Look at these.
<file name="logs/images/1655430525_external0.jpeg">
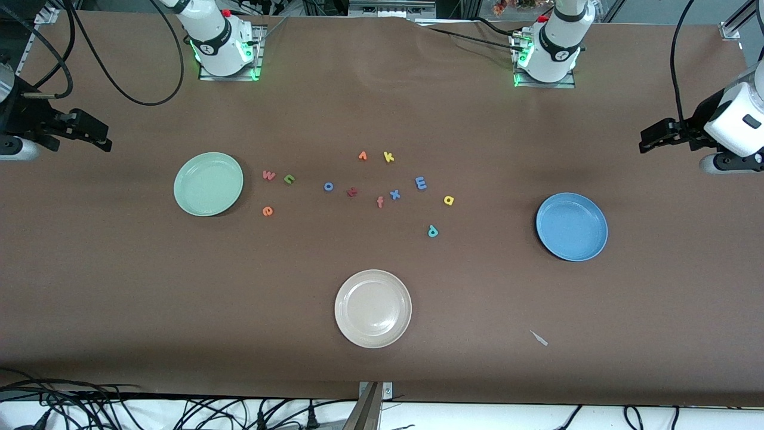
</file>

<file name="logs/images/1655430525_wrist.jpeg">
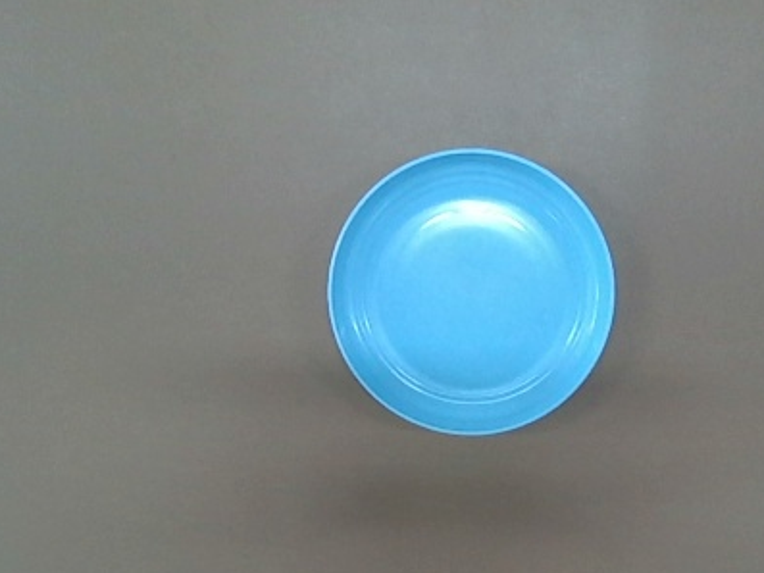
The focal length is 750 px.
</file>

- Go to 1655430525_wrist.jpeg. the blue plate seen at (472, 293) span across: 7.8 inches
